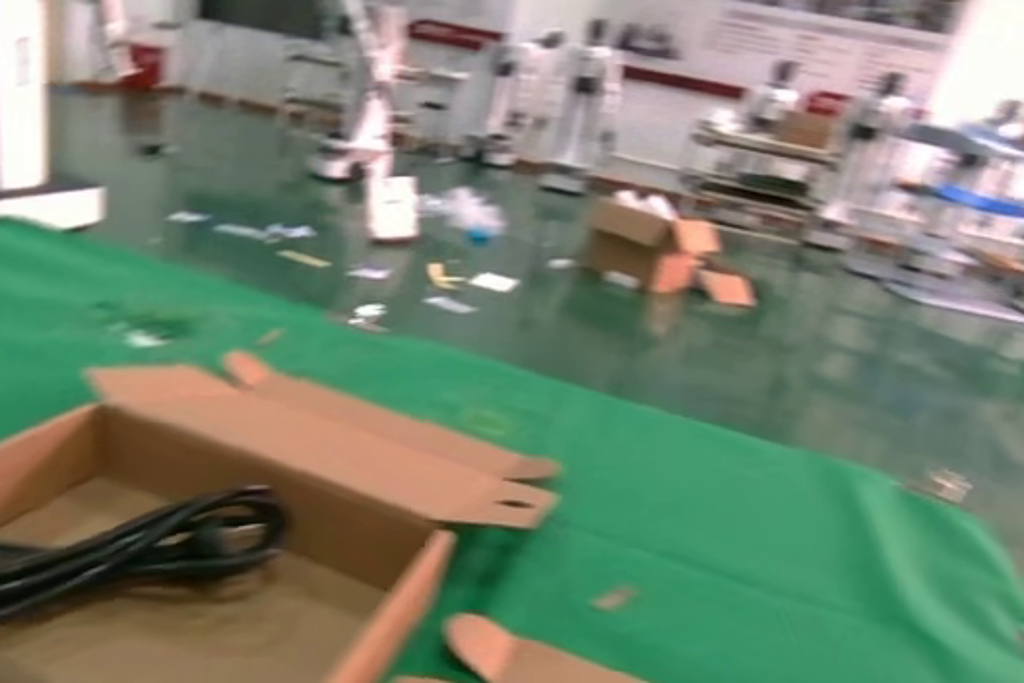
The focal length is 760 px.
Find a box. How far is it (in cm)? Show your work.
Pixel: (639, 245)
Opposite edges: (590, 237), (700, 261)
Size in the image = √((700 − 590)² + (261 − 237)²) = 113 px
Physical size ≈ 63.0 cm
Depth = focal length × physical size ÷ size in the image = 760 × 63.0 ÷ 113 = 423.7 cm
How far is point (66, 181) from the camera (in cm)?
314.8
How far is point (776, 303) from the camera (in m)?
4.586
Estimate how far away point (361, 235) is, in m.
4.415
